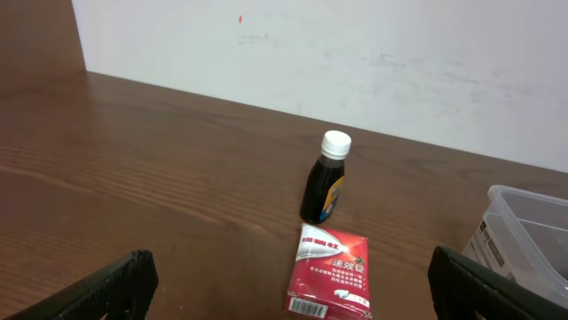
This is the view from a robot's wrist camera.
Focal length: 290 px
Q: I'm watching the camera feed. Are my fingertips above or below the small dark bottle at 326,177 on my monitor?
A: below
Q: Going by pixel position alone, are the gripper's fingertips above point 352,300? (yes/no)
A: yes
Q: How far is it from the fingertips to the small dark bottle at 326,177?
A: 23.0 centimetres
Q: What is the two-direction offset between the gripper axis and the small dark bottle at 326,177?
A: right 4.4 centimetres, down 8.5 centimetres
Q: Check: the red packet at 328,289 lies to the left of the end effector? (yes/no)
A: no
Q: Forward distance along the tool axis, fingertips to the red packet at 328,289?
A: 9.6 centimetres
